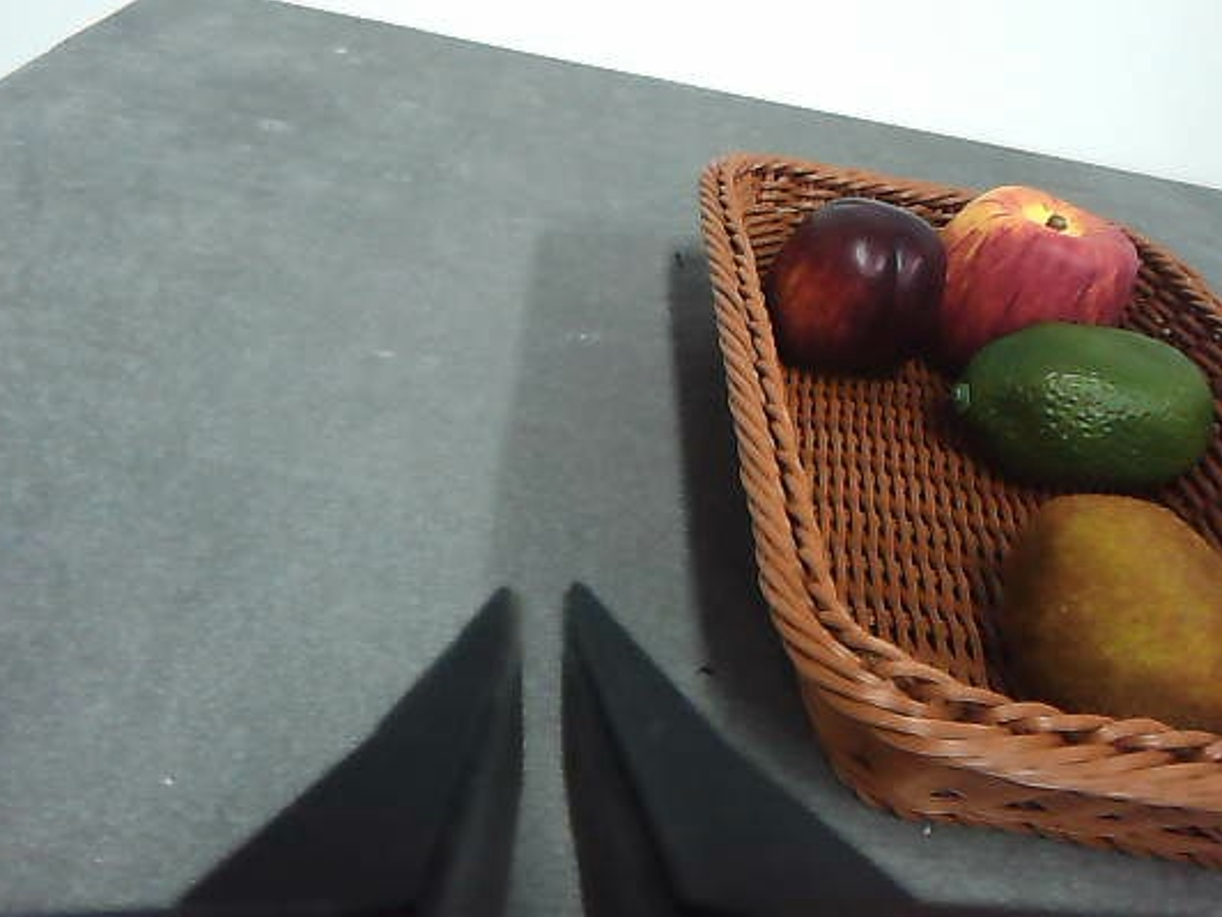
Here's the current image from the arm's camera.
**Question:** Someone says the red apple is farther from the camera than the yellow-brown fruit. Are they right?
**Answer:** yes

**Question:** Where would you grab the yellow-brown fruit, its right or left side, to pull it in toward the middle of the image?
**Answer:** left

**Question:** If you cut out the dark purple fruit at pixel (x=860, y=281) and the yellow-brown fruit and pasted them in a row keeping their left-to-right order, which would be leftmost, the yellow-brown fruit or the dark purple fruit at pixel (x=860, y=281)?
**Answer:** the dark purple fruit

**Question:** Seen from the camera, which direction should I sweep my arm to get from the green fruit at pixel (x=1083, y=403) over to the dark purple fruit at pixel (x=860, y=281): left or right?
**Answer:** left

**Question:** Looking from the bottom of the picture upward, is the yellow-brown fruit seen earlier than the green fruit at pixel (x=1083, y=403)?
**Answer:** yes

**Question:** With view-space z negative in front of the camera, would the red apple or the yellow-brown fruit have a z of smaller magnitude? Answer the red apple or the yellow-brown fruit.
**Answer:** the yellow-brown fruit

